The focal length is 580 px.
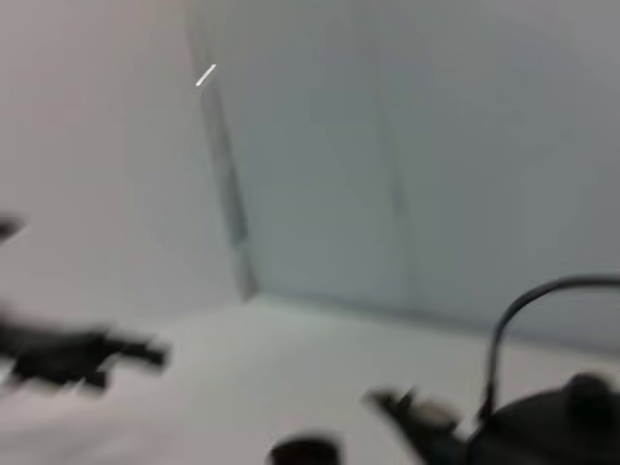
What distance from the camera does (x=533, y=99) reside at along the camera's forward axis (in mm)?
592

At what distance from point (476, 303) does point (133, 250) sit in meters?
0.520

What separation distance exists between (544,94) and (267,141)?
0.478 m

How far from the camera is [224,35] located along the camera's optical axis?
3.182ft

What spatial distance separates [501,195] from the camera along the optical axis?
0.645 metres

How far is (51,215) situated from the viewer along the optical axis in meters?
0.838

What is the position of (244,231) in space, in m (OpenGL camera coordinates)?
(-0.126, 0.005, -1.028)

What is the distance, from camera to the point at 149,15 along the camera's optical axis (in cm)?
90.7

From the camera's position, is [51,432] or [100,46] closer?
[51,432]

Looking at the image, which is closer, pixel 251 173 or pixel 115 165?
pixel 115 165

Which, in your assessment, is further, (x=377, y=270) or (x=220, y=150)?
(x=220, y=150)

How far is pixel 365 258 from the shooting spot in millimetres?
838

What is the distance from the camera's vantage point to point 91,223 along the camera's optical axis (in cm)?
87.1

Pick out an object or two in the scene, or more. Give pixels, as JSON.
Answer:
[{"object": "teacup", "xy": [305, 451]}, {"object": "teapot", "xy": [552, 426]}]

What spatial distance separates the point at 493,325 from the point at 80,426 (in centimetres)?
45.2

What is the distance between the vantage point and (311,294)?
3.138ft

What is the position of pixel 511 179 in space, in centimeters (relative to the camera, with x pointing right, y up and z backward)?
(20.9, 5.8, -63.1)

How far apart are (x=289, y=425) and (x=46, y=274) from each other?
512 mm
